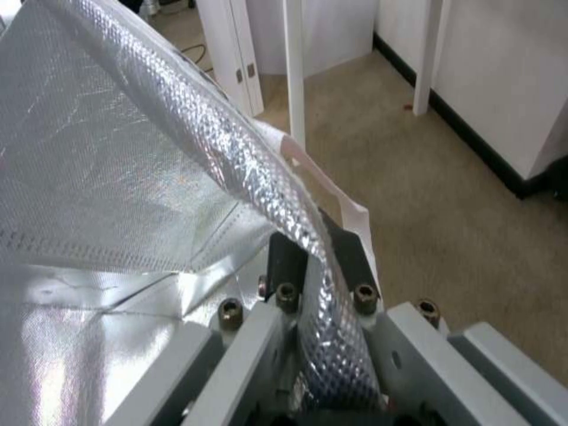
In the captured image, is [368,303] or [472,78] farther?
[472,78]

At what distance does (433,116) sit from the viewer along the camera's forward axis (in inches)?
44.65

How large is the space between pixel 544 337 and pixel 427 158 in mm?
524

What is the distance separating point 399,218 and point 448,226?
0.468ft

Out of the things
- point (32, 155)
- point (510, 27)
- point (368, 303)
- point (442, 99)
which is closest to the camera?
point (368, 303)

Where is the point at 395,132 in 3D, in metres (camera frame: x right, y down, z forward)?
(0.441, -0.247, 1.128)

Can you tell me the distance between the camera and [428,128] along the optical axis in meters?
1.11

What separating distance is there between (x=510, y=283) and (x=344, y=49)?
1.05 metres

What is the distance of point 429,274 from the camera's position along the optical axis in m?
0.81

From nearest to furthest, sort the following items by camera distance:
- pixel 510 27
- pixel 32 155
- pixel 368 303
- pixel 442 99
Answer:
1. pixel 368 303
2. pixel 32 155
3. pixel 510 27
4. pixel 442 99

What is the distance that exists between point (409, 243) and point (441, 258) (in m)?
0.09

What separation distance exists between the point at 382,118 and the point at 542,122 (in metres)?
0.52

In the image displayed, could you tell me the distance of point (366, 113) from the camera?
1.22 m

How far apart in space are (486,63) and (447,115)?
8.77 inches

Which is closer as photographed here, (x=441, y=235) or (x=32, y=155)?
(x=32, y=155)

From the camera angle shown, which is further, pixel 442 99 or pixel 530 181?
pixel 442 99

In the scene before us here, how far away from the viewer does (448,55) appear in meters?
1.02

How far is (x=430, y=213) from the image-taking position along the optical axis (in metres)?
0.91

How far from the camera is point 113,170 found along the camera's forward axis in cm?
18.2

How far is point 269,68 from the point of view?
57.81 inches

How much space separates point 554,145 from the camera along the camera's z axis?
2.607 feet

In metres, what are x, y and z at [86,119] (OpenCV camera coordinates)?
(-0.120, -0.044, 0.172)

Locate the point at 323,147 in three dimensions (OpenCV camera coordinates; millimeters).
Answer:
(161, -207, 1159)
